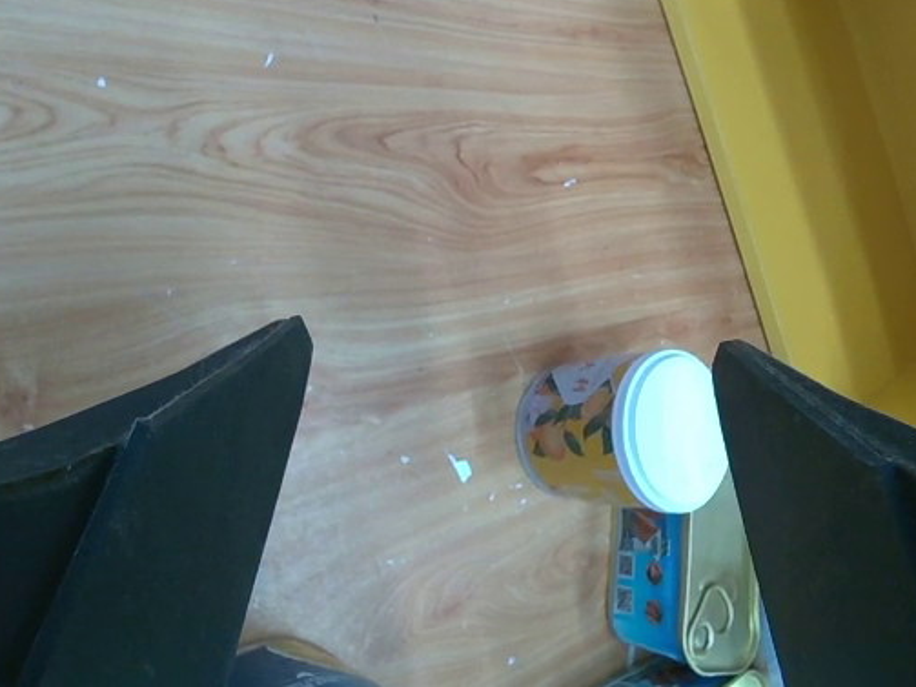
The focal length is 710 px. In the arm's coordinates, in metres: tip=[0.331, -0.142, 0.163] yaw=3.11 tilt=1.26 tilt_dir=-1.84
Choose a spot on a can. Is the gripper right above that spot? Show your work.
Can: pixel (616, 430)
Where the gripper would land: (272, 399)
Offset right in the picture ≈ 0.115 m
Offset up in the picture ≈ -0.006 m
Picture right, in the arm's axes = (cos(yaw), sin(yaw)) = (cos(3.11), sin(3.11)) = (-1.000, 0.032)
Picture up, in the arm's axes = (-sin(yaw), cos(yaw)) = (-0.032, -1.000)
Move = offset right × picture right + offset up × picture up = 0.115 × (-1.000, 0.032) + (-0.006) × (-0.032, -1.000) = (-0.115, 0.010) m
Target = tip + move = (0.331, -0.142) + (-0.115, 0.010) = (0.216, -0.132) m
Length of the move = √((-0.115)² + 0.010²) = 0.115 m
Lined up (within 0.02 m)? 0.115 ≥ 0.02, so no
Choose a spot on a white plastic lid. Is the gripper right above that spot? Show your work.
White plastic lid: pixel (669, 440)
Where the gripper would land: (272, 399)
Offset right in the picture ≈ 0.138 m
Offset up in the picture ≈ -0.009 m
Picture right, in the arm's axes = (cos(yaw), sin(yaw)) = (cos(3.11), sin(3.11)) = (-1.000, 0.032)
Picture up, in the arm's axes = (-sin(yaw), cos(yaw)) = (-0.032, -1.000)
Move = offset right × picture right + offset up × picture up = 0.138 × (-1.000, 0.032) + (-0.009) × (-0.032, -1.000) = (-0.138, 0.013) m
Target = tip + move = (0.331, -0.142) + (-0.138, 0.013) = (0.193, -0.129) m
Length of the move = √((-0.138)² + 0.013²) = 0.139 m
Lined up (within 0.02 m)? 0.139 ≥ 0.02, so no
